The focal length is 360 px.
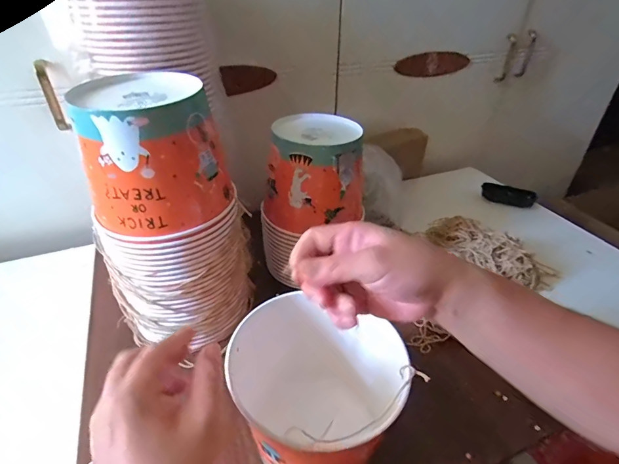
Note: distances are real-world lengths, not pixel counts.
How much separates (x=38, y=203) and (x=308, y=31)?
24.49 inches

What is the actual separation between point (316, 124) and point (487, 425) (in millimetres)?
440

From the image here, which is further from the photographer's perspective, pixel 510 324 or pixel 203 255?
pixel 203 255

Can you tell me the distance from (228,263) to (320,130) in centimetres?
23.3

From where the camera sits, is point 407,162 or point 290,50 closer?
point 290,50

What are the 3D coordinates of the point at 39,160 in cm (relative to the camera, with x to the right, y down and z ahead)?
(-49.2, -13.0, 66.4)

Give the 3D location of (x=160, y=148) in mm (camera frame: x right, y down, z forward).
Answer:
(-144, -81, 351)

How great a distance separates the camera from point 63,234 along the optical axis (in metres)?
0.751

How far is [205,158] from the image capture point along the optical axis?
0.390 metres

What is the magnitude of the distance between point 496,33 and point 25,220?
1127 millimetres

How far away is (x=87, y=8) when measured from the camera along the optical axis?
0.396 metres

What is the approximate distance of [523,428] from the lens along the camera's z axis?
0.389 metres

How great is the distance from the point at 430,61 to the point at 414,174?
10.87 inches

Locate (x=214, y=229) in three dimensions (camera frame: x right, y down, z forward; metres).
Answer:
(-0.112, -0.003, 0.429)

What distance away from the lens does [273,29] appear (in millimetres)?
731

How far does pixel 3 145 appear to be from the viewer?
0.633 metres

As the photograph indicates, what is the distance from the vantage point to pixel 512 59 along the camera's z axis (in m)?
0.940

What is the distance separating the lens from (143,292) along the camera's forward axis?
0.439 metres

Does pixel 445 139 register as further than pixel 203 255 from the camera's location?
Yes

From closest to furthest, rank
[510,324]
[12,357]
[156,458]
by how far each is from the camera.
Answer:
[156,458] → [510,324] → [12,357]

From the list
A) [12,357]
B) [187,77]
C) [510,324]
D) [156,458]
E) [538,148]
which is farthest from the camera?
[538,148]

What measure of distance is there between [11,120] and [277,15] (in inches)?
19.98

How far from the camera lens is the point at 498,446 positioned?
0.391m
